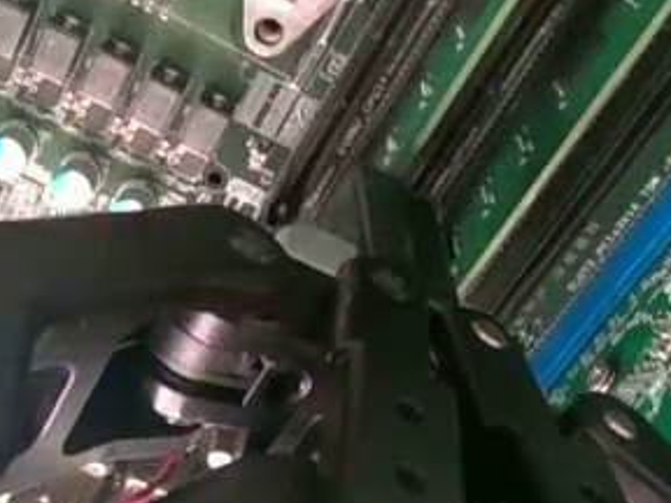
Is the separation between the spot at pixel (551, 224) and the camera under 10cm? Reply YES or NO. NO
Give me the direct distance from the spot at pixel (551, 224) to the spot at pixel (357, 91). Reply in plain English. It's about 4.8cm.
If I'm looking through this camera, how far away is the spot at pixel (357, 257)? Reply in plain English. Somewhere near 13.0cm.
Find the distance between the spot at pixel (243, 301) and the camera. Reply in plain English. Roughly 11.3cm.
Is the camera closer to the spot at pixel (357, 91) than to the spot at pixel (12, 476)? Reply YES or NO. NO
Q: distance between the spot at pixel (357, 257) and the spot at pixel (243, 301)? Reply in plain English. My estimate is 2.3cm.
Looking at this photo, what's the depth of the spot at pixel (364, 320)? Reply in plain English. It's roughly 11.3cm from the lens.
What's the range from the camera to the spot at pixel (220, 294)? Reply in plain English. 11.0cm or so.
